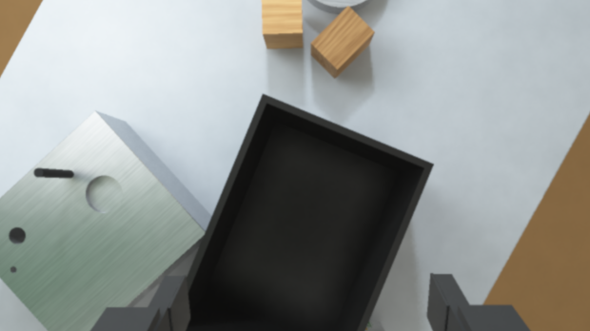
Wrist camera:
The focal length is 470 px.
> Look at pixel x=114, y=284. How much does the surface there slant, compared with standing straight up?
90°.
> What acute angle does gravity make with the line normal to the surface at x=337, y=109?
0°.
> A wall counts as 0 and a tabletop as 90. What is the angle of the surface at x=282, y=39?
0°.
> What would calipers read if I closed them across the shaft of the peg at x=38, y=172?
0.3 in.
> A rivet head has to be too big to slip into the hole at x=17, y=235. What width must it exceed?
0.6 in.
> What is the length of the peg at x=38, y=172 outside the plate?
2.0 in.
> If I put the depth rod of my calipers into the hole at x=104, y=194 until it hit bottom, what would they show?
0.3 in.
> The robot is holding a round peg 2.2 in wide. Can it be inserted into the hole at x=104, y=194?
No.
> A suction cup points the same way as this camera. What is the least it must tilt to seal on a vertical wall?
87°.
